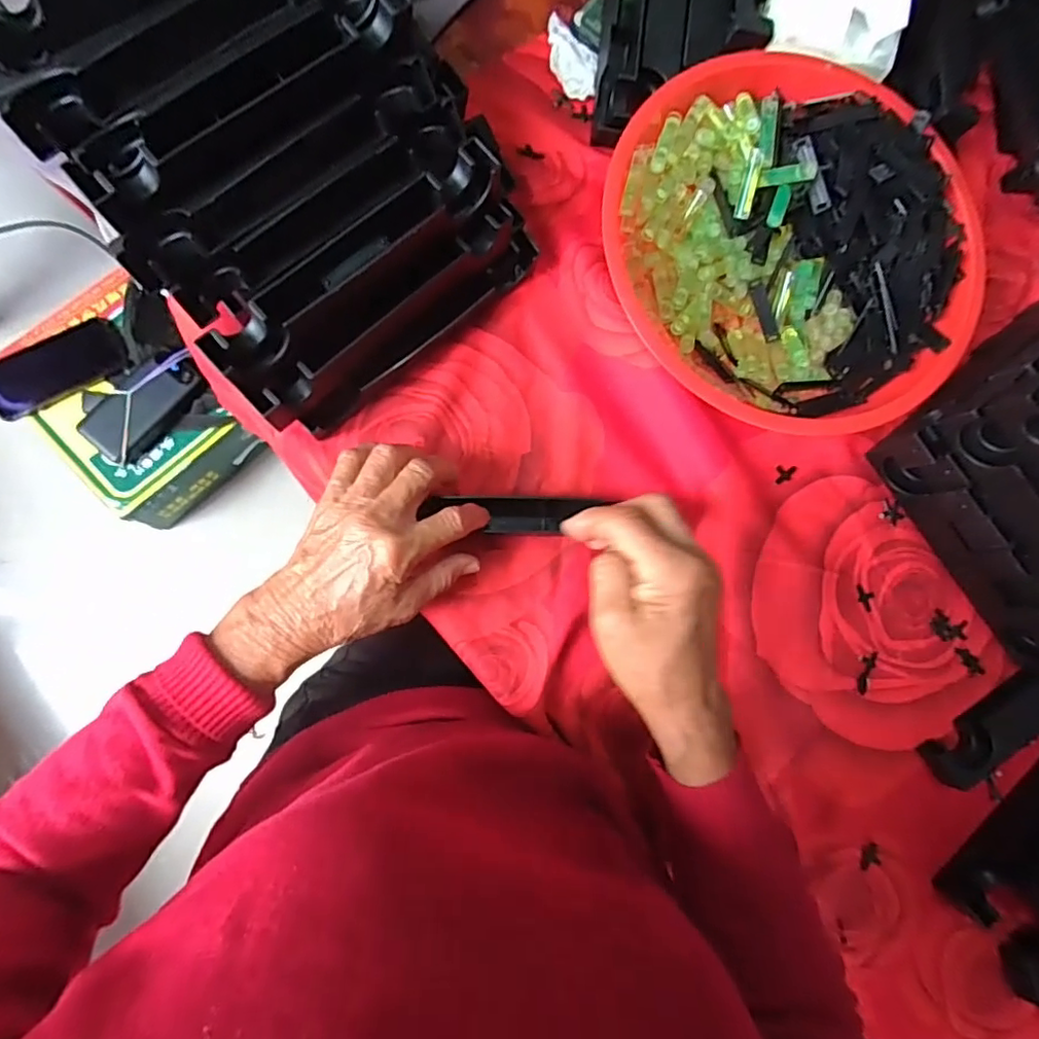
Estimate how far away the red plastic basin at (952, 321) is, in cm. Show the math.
Edge pixels: (602, 244), (985, 244)
Real size ≈ 25.6 cm
Apparent size = 985 - 602 = 383 px
Focal length ≈ 600 px
Distance from the camera = focal length · real size / apparent size = 600 · 25.6 / 383 = 40.1 cm
